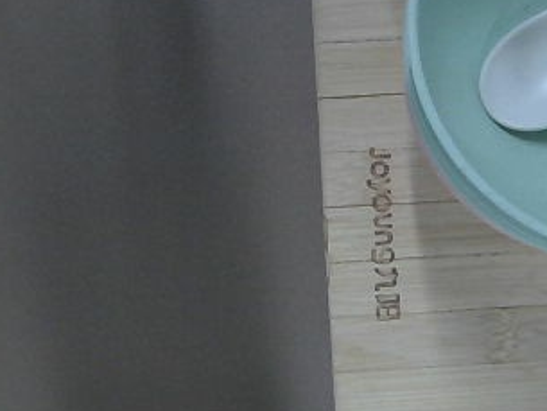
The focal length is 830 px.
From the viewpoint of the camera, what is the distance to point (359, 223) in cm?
33.9

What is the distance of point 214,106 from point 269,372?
0.374 ft

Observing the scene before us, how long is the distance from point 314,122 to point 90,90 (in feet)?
0.31

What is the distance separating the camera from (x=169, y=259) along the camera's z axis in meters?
0.36

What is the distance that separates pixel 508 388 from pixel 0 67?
25.1 centimetres

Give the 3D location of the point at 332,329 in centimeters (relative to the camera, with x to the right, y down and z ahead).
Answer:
(2.4, 5.1, 34.3)

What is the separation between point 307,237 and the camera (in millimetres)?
350

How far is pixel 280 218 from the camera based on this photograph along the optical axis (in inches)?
13.84

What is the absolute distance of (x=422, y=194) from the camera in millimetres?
336

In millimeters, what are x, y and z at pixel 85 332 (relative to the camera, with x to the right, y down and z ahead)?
(-78, 53, 363)

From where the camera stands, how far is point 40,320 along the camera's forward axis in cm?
36.5

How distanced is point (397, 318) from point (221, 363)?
7.6cm

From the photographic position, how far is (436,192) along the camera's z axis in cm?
33.5

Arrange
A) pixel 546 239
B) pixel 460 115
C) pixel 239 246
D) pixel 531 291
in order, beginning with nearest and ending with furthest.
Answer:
pixel 546 239, pixel 460 115, pixel 531 291, pixel 239 246

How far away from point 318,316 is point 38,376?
0.392 feet

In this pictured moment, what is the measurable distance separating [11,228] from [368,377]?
0.531 ft

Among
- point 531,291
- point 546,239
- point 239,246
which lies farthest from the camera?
point 239,246

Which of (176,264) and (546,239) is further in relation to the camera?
(176,264)

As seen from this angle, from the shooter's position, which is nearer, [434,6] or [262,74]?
[434,6]

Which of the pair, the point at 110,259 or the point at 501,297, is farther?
the point at 110,259

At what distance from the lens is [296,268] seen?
351mm

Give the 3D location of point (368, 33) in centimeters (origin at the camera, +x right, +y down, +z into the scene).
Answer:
(3.9, -7.1, 33.8)

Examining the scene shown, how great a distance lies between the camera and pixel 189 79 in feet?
1.17
